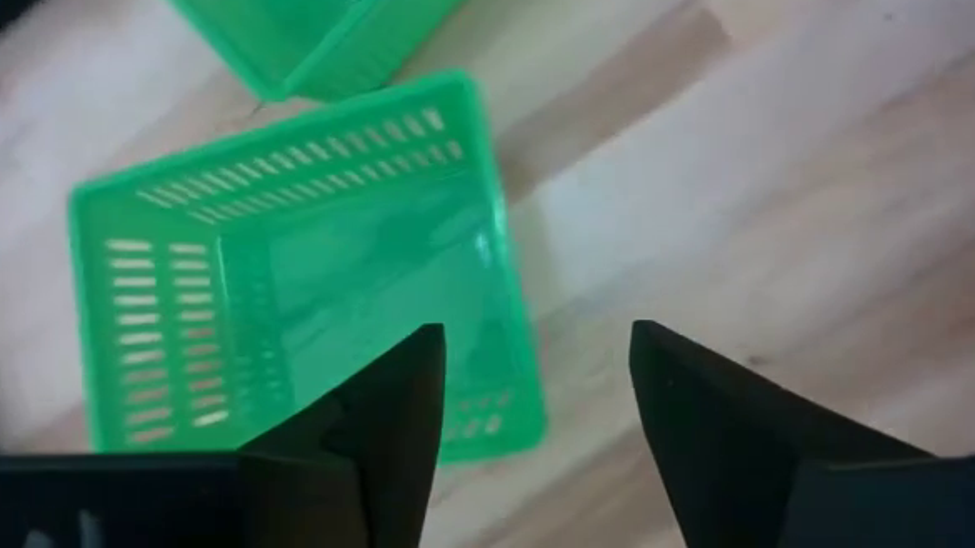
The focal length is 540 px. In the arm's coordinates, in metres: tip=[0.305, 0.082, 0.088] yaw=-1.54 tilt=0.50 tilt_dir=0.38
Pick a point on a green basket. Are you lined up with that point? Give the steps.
Green basket: at (290, 265)
Going straight down, the gripper lands at: (563, 332)
Gap right in the picture ≈ -0.117 m
Gap up in the picture ≈ 0.029 m
Picture right, in the arm's axes = (cos(yaw), sin(yaw)) = (cos(-1.54), sin(-1.54)) = (0.031, -1.000)
Picture up, in the arm's axes = (-sin(yaw), cos(yaw)) = (1.000, 0.031)
Move = gap right × picture right + gap up × picture up = -0.117 × (0.031, -1.000) + 0.029 × (1.000, 0.031) = (0.025, 0.118) m
Target = tip + move = (0.305, 0.082) + (0.025, 0.118) = (0.330, 0.200) m
Distance to move = √(0.025² + 0.118²) = 0.121 m
Lined up (within 0.02 m)? 0.121 ≥ 0.02, so no
